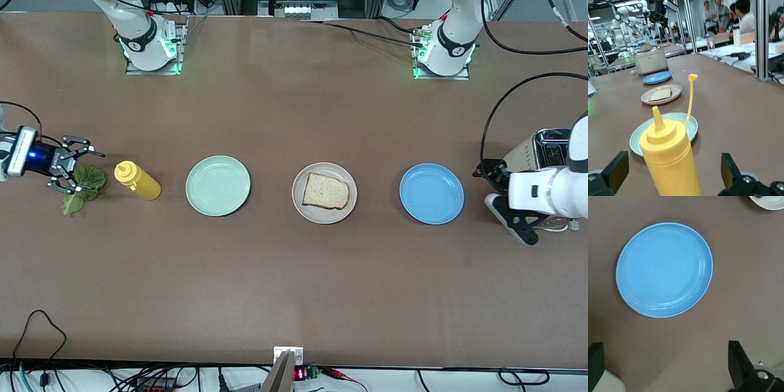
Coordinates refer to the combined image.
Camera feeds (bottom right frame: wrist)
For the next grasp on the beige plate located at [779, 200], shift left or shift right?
right
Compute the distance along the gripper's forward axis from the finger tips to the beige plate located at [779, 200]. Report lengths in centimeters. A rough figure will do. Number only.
33
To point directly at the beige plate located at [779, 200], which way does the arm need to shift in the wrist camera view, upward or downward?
up
